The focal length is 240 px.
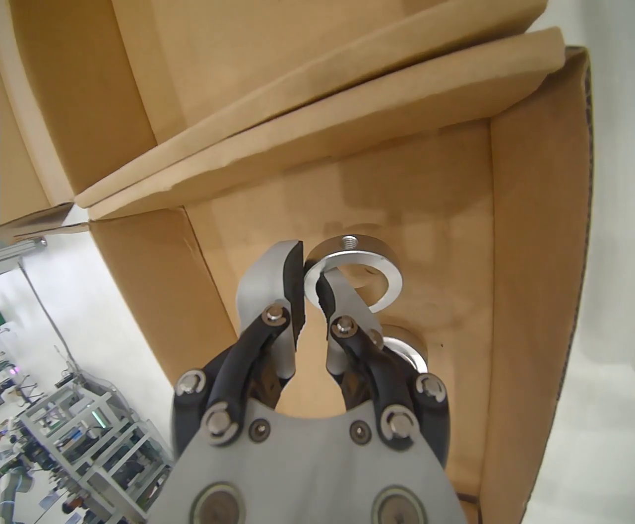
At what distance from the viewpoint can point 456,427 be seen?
0.164 metres

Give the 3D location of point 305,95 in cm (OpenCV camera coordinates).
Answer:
(-0.1, -4.6, 6.3)

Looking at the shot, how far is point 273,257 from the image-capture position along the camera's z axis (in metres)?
0.104

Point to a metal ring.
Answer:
(392, 284)

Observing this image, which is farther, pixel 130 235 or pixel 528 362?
pixel 130 235

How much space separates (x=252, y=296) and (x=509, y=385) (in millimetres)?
129

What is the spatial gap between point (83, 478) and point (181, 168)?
4.083 m

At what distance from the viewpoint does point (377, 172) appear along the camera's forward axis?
0.121m

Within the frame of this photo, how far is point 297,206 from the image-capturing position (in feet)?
0.484

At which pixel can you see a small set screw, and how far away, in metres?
(350, 242), 0.113 metres

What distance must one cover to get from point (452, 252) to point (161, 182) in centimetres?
14.0

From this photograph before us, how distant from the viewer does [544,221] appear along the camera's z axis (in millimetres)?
67

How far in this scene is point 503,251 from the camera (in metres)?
0.101

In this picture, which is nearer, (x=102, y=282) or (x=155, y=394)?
(x=102, y=282)

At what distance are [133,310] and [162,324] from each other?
0.92 inches

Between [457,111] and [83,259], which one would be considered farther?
[83,259]

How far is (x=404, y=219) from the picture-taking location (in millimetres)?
124

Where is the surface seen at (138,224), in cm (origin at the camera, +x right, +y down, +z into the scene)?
(-12.1, -2.9, 16.4)

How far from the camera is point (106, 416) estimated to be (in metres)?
2.670
